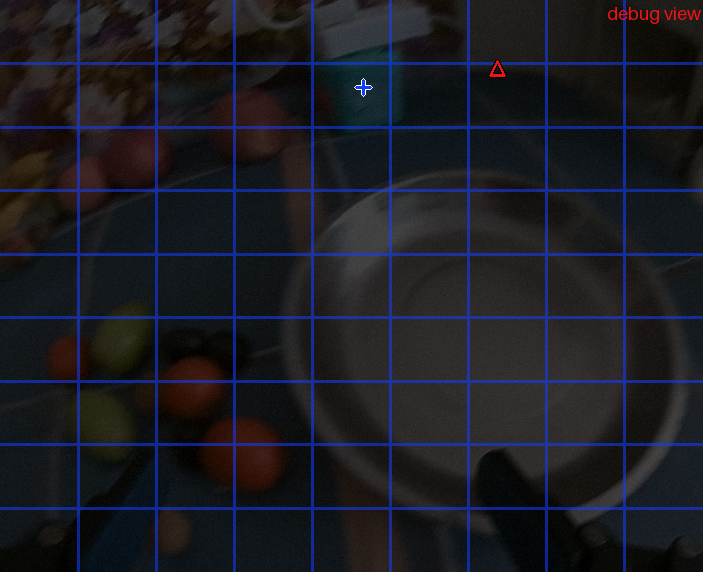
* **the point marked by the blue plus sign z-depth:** 13.3 inches
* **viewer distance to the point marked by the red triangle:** 19.3 inches
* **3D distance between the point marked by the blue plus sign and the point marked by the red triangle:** 11.7 inches
